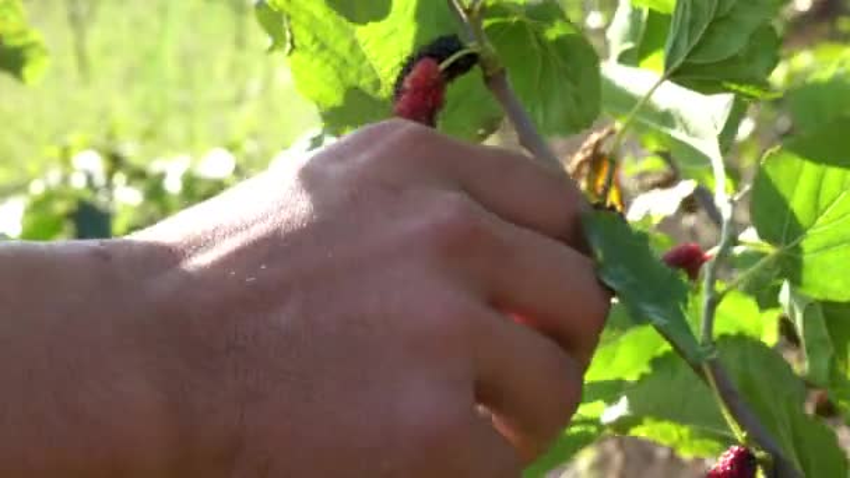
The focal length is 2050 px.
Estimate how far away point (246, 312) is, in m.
0.489
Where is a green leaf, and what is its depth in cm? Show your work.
Position in the image: (640, 280)
Edges: (590, 213), (701, 359)
Size in pixels = √((701 - 590)² + (359 - 213)²) = 183 px
True size ≈ 4.7 cm
Depth = focal length × true size / size in pixels = 2050 × 4.7 / 183 = 52.7 cm
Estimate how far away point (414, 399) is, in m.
0.477
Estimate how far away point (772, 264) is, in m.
0.586
